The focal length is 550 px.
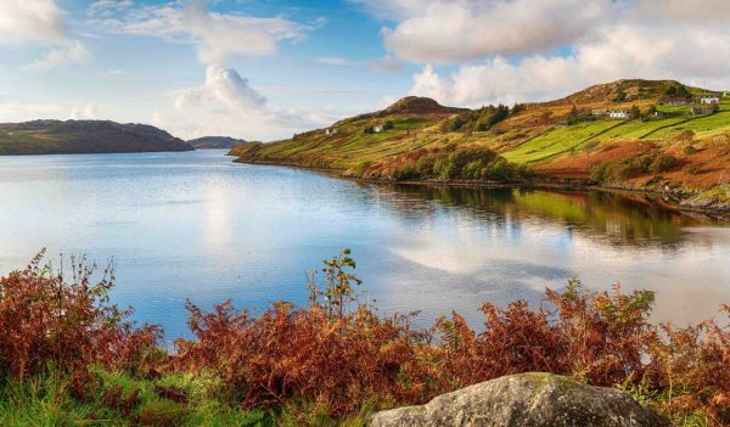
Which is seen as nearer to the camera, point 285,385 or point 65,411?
point 65,411

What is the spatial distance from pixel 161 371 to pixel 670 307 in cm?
3725

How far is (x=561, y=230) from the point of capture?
2894 inches

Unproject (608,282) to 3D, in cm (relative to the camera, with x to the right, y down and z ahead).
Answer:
(2048, 582, 4638)

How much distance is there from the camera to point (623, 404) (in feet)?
22.4

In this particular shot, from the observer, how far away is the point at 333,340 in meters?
11.0

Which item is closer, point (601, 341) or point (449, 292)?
point (601, 341)

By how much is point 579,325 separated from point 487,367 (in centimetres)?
248

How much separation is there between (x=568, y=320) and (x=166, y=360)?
416 inches

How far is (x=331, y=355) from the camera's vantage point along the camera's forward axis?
35.0 feet

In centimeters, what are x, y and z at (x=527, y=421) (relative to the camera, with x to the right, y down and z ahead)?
(200, 256, 681)

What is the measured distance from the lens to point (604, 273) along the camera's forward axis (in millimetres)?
49906

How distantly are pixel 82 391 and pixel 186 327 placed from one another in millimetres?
27236

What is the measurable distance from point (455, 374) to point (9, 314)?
8.49 metres

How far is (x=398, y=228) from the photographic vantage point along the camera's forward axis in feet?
250

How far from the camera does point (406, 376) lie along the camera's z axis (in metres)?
11.5

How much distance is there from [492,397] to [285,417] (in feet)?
13.6

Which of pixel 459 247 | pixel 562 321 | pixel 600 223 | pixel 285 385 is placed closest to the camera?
pixel 285 385

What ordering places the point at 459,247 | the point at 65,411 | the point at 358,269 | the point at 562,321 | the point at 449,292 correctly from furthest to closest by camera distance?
the point at 459,247
the point at 358,269
the point at 449,292
the point at 562,321
the point at 65,411

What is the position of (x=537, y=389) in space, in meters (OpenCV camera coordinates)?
(2.17, 2.22, 6.96)

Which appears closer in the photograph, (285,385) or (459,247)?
(285,385)

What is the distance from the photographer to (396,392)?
10.2 m

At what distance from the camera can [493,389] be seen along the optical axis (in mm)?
7285
